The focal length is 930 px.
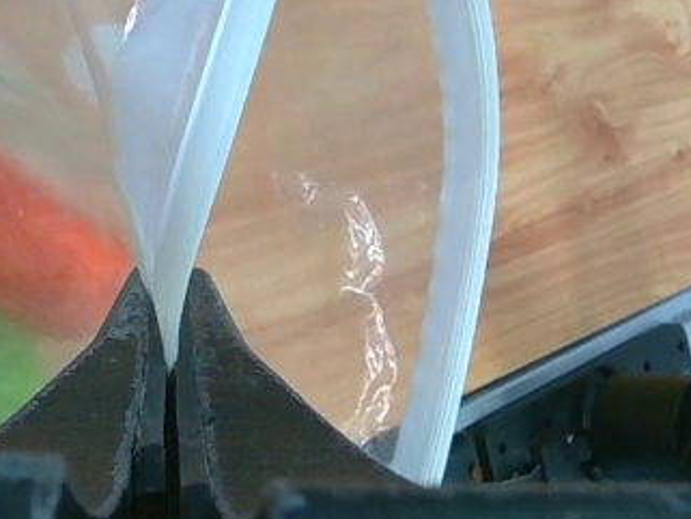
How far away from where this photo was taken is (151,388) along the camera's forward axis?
98mm

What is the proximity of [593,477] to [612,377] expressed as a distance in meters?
0.056

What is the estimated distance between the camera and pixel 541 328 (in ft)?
1.829

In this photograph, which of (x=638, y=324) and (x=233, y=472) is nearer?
(x=233, y=472)

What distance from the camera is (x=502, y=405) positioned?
0.531 meters

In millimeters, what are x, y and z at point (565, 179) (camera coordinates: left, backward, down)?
(-127, -583, -49)

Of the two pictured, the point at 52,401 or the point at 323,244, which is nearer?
the point at 52,401

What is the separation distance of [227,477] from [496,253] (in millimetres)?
473

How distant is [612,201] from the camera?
61.5cm

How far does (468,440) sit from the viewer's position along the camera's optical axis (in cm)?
50.9

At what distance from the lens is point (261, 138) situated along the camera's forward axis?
1.424 ft

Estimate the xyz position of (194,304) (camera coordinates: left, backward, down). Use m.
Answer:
(0.020, -0.123, 0.006)

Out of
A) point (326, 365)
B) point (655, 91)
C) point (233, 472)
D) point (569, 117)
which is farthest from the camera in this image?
point (655, 91)

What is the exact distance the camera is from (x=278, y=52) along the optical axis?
0.444m

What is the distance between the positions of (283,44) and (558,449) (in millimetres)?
270

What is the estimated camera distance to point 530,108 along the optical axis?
56.7 centimetres

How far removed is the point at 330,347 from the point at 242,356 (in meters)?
0.346

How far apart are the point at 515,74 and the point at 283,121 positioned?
0.178 meters

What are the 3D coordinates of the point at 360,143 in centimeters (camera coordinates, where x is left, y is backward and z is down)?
(-0.6, -47.3, -5.9)

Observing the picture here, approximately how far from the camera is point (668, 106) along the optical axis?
667mm

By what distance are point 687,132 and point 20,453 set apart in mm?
665

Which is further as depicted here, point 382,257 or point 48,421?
point 382,257

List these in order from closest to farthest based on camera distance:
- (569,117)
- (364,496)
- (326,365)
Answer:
(364,496) → (326,365) → (569,117)
